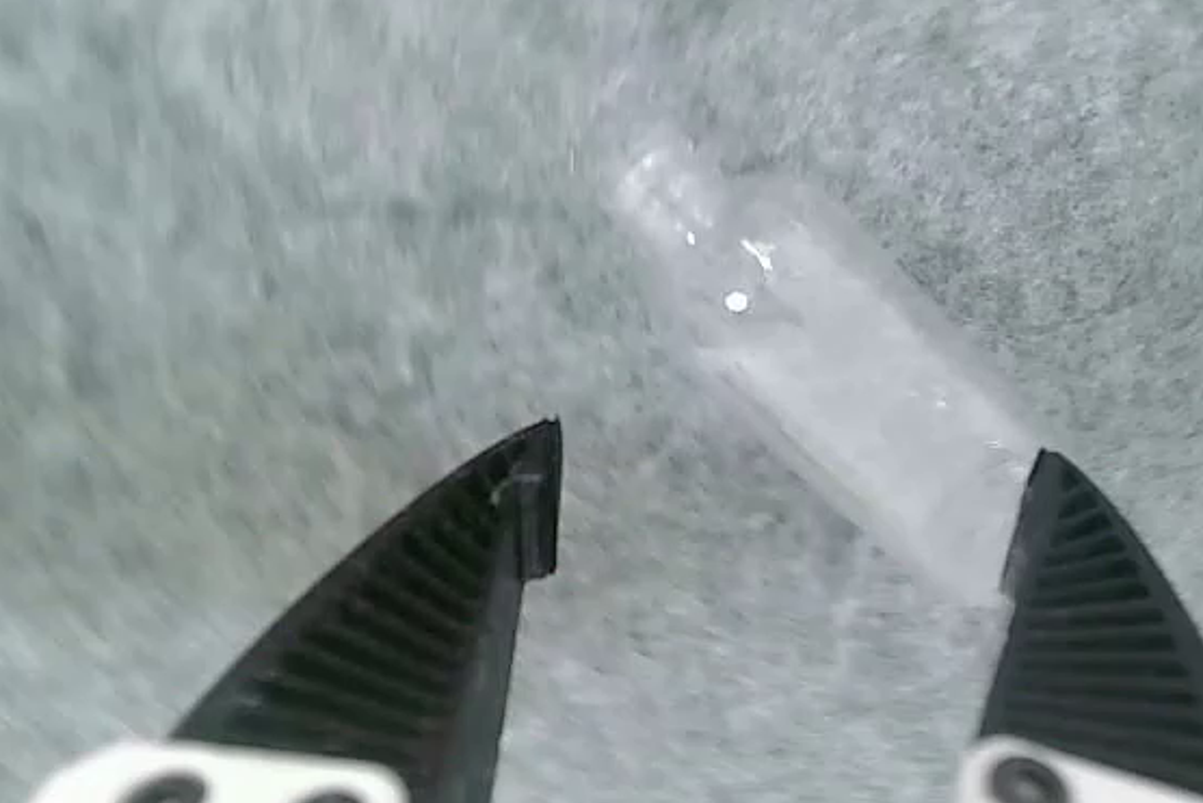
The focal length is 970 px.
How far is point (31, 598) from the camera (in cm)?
22.7
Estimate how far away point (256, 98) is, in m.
0.185
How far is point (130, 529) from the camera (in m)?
0.221
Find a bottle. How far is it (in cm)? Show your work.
Pixel: (812, 334)
Endpoints: (760, 432), (910, 282)
Span in the image = √((910 − 760)² + (432 − 282)²) = 212 px
Actual span ≈ 4.7 cm
Distance from the camera = focal length × actual span ÷ span in the image = 970 × 4.7 ÷ 212 = 21.5 cm
